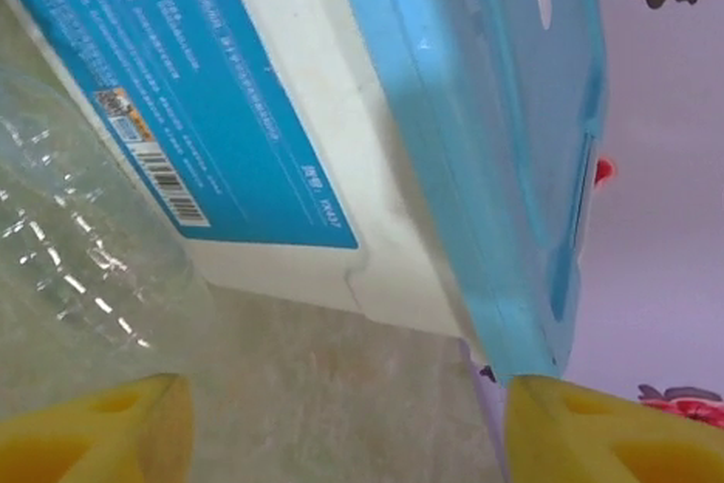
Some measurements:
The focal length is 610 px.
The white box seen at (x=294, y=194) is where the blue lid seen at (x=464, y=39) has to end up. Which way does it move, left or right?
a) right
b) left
b)
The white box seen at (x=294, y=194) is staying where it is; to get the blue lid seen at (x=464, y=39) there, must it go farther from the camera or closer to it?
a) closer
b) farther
b)
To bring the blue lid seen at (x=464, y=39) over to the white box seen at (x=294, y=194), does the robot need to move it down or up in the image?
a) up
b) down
b)
